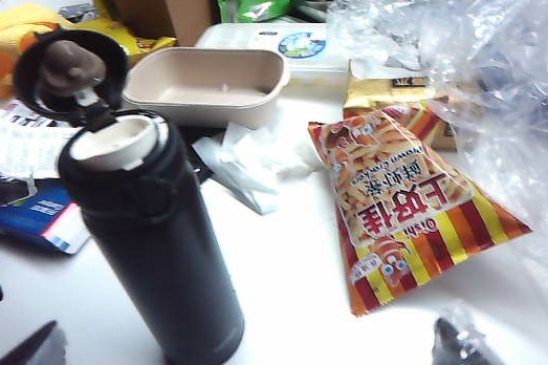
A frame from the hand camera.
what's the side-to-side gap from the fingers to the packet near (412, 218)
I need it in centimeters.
right by 9.7 centimeters
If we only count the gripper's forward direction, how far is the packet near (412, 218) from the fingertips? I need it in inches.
about 8.9 inches
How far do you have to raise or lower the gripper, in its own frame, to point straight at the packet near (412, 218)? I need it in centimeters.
down by 16.9 centimeters
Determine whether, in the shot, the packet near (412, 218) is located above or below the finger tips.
above
